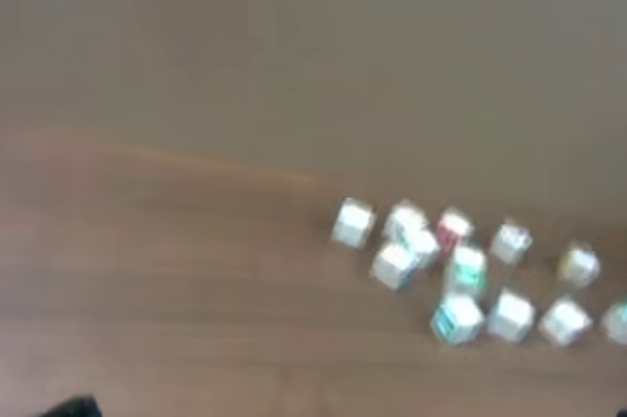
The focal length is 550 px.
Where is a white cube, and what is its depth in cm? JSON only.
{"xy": [512, 315], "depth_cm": 52.9}
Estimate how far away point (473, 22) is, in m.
0.57
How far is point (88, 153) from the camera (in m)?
0.55
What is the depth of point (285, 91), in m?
0.59
